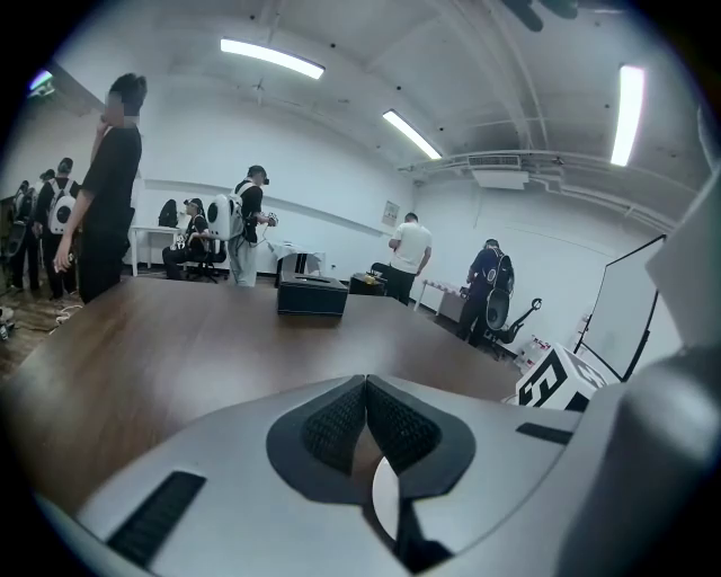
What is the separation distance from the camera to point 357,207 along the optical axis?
9.687 ft

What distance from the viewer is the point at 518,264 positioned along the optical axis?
81.37 inches

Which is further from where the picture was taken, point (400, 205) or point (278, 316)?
point (400, 205)

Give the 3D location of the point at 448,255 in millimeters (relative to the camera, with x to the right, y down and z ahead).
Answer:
(1632, -687, 2929)

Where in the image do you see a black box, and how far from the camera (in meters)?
[313, 296], 0.495 meters

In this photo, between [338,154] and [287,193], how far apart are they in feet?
3.759

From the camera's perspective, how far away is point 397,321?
0.632 m

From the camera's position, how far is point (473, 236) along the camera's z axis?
2590 millimetres

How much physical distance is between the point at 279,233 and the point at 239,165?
4.033ft

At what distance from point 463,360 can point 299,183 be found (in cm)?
297.9

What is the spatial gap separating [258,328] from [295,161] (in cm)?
291.7

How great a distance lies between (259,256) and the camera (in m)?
2.311

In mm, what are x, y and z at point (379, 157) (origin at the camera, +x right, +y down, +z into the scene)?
(359, -2664, 2843)

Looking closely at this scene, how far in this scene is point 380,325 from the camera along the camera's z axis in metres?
0.566

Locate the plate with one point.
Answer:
(385, 495)

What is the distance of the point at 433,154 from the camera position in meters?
1.846

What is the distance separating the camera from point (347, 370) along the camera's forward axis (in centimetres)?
33.2

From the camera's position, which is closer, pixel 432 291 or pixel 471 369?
pixel 471 369
